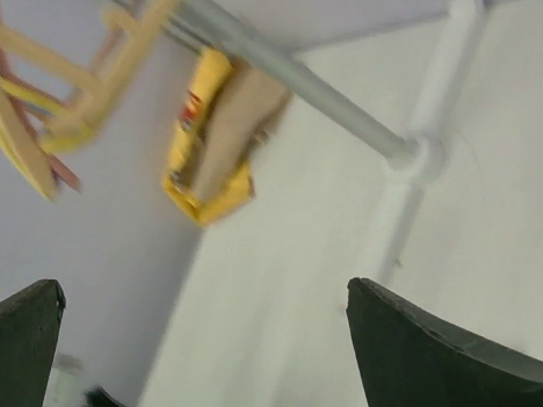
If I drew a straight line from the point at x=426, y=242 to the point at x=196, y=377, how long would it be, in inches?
15in
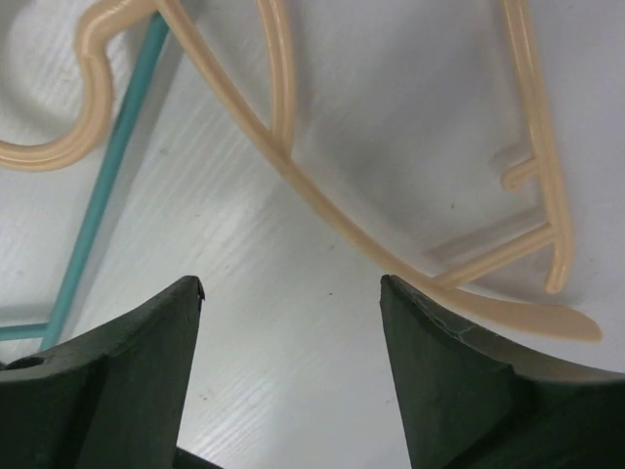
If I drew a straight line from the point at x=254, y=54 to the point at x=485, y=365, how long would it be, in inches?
5in
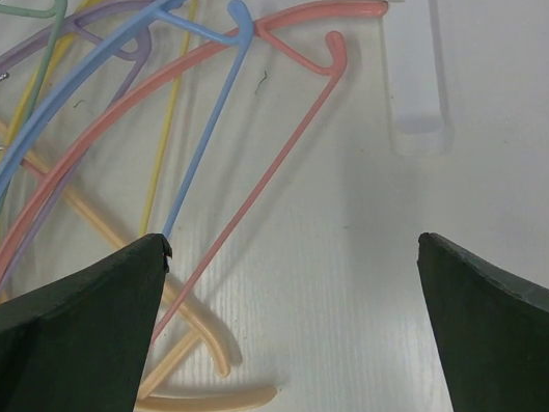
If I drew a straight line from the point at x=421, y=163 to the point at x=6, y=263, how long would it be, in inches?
10in
